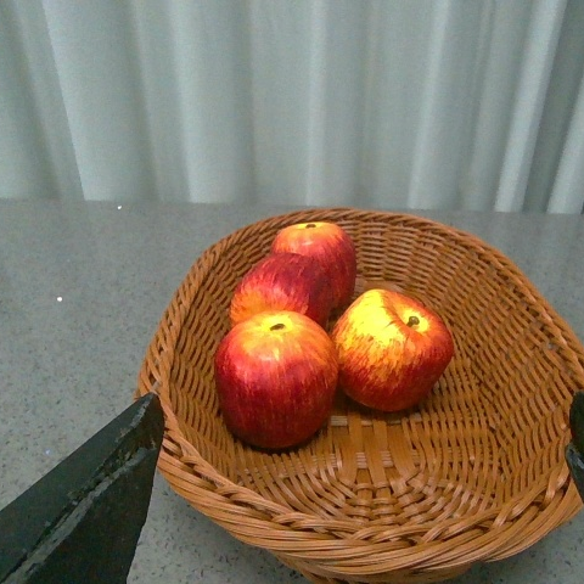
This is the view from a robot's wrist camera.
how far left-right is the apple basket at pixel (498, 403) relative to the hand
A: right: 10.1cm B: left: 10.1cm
A
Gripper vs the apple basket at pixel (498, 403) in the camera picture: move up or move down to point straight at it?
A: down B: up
A
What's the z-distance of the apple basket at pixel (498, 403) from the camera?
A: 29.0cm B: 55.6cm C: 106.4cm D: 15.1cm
A
